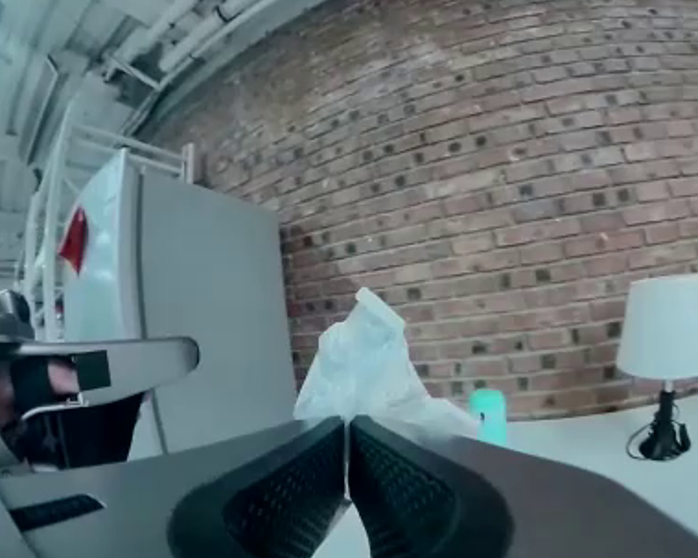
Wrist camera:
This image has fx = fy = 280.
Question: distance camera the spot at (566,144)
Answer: 24.1 in.

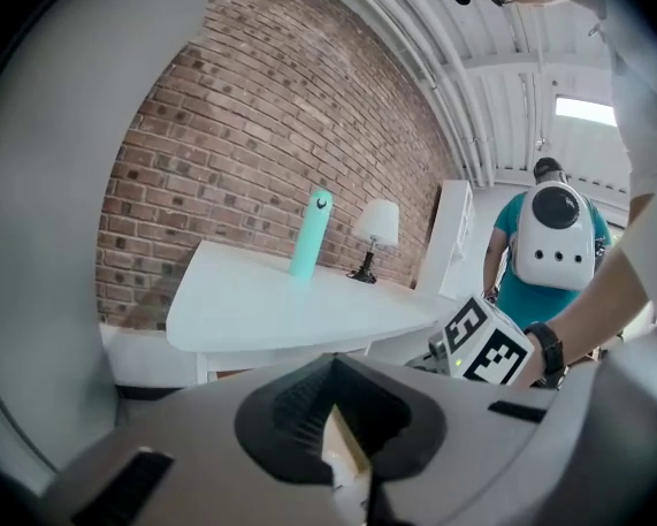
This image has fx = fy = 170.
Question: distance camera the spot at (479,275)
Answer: 82.3 in.

